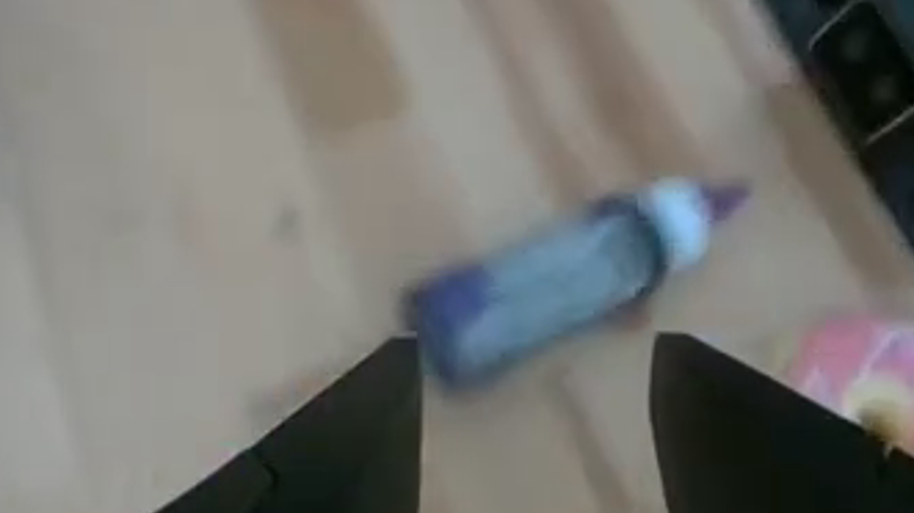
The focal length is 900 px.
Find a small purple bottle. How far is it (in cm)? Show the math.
Position in the image: (550, 288)
Edge pixels: (562, 225), (608, 317)
Span in the image = sqrt((608 - 562)^2 + (317 - 225)^2) = 103 px
Actual span ≈ 3.0 cm
Depth = focal length * actual span / span in the image = 900 * 3.0 / 103 = 26.2 cm
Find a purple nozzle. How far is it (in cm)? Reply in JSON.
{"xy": [727, 194], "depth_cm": 29.7}
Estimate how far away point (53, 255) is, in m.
0.279
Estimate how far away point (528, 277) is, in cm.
26.0
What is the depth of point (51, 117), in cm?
29.6
